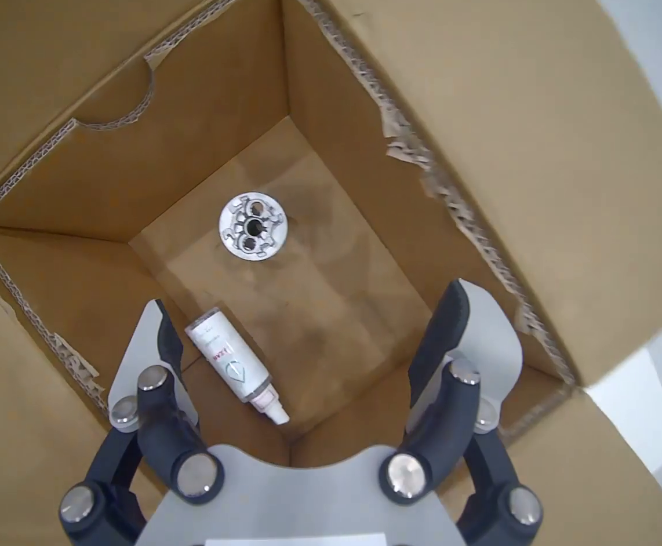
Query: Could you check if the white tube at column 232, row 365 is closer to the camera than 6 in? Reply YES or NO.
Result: NO
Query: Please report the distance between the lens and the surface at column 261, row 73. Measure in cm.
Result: approximately 20.1 cm
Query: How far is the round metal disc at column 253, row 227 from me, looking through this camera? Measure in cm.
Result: approximately 24.3 cm
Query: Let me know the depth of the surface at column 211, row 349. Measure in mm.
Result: approximately 264 mm
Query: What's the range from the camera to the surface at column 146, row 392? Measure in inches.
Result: approximately 3.0 in
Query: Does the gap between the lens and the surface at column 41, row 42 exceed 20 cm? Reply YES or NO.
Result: NO
